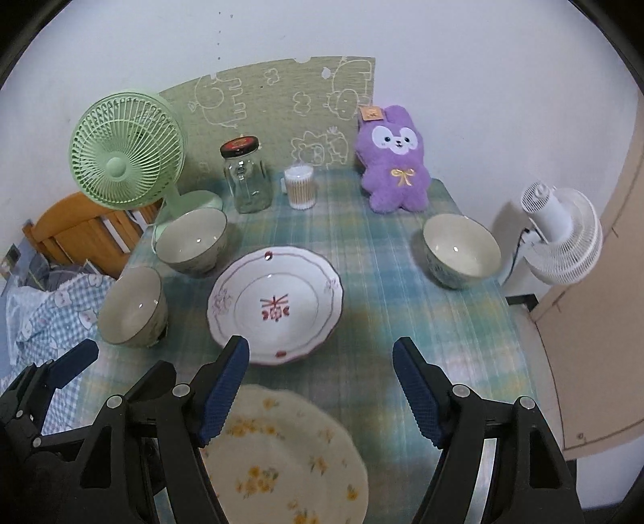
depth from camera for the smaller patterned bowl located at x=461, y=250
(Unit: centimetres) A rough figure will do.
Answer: Approximately 33 centimetres.
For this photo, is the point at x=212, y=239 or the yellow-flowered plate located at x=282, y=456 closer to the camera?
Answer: The yellow-flowered plate located at x=282, y=456 is closer to the camera.
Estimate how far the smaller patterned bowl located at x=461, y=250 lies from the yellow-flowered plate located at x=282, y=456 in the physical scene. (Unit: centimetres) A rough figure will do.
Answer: roughly 36 centimetres
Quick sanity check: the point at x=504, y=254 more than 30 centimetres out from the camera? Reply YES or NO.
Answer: YES
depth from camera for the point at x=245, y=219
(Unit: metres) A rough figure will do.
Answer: 0.45 metres.
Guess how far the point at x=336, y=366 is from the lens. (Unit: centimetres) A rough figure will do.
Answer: It's 27 centimetres away.
